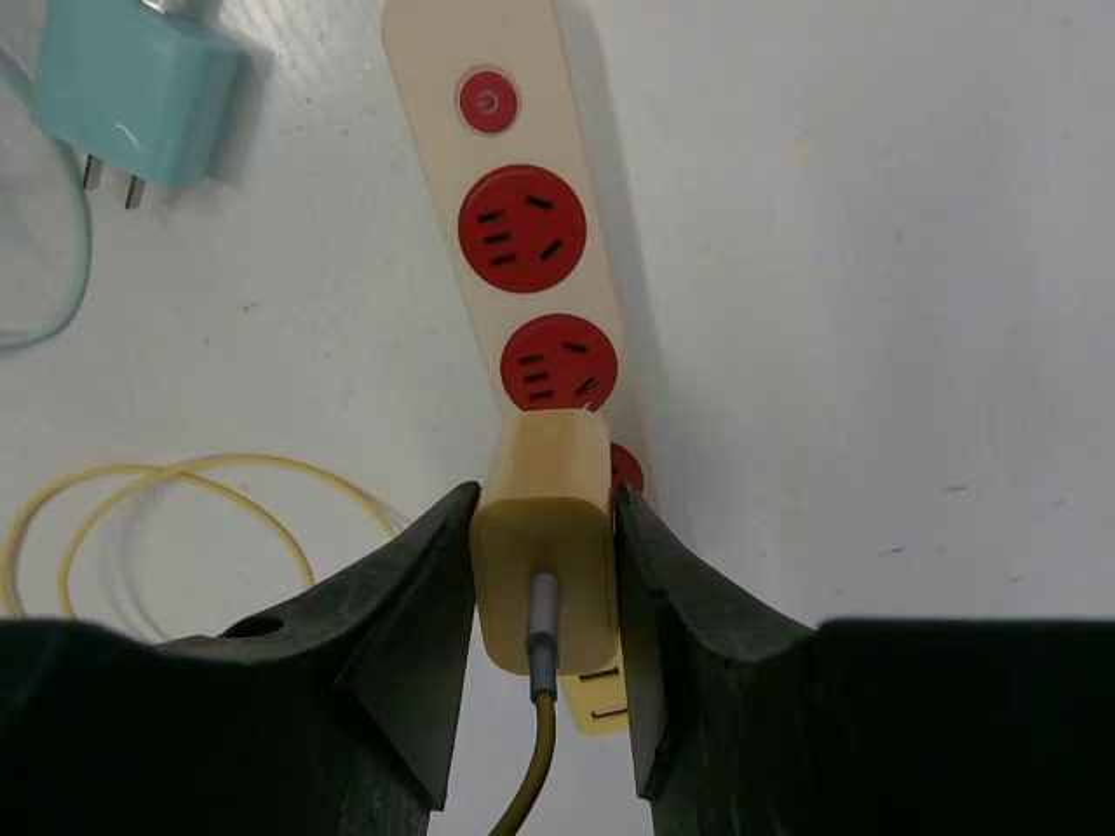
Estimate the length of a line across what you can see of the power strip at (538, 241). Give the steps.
Real span: about 4.3 cm
Endpoints: (454, 260), (600, 228)
Span in the image = sqrt((600 - 454)^2 + (260 - 228)^2) = 149 px
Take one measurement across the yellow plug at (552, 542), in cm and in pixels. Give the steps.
Real span: about 2.6 cm
Endpoints: (470, 546), (611, 540)
Span in the image = sqrt((611 - 470)^2 + (546 - 540)^2) = 141 px
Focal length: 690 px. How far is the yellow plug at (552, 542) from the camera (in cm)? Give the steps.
Depth = focal length * real span / span in the image = 690 * 2.6 / 141 = 12.7 cm
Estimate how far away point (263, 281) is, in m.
0.230
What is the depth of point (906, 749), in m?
0.030
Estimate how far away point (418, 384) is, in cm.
24.8
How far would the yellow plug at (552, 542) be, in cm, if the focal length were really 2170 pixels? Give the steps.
Depth = focal length * real span / span in the image = 2170 * 2.6 / 141 = 40.0 cm
